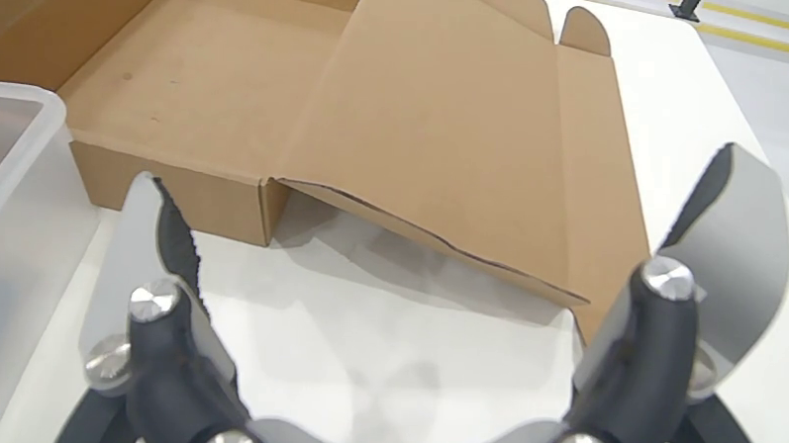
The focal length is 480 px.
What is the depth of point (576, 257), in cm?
33.3
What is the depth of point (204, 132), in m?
0.356
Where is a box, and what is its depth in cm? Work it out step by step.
Location: (221, 57)
Endpoints: (37, 5), (632, 169)
Apparent size = √((632 − 37)² + (169 − 5)²) = 617 px
True size ≈ 48.3 cm
Distance from the camera = focal length × true size ÷ apparent size = 480 × 48.3 ÷ 617 = 37.6 cm
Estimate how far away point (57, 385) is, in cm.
23.2
